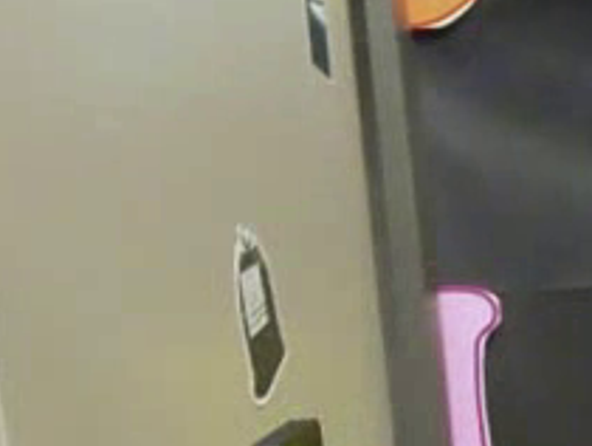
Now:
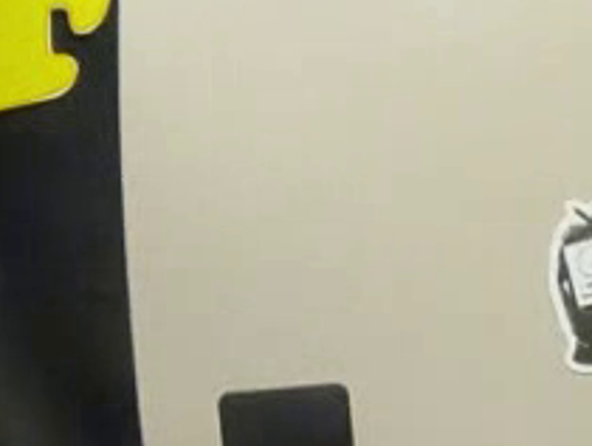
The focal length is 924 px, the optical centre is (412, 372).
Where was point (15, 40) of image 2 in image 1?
out of view
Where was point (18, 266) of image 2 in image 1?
out of view
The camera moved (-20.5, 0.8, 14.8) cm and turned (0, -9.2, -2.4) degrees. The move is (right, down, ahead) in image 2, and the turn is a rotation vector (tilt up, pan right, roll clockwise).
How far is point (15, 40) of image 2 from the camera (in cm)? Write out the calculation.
Same point in image 1: out of view, so can't triangulate
Depth ≈ 101.7 cm
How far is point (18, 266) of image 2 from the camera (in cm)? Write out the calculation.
Same point in image 1: out of view, so can't triangulate
Depth ≈ 101.2 cm
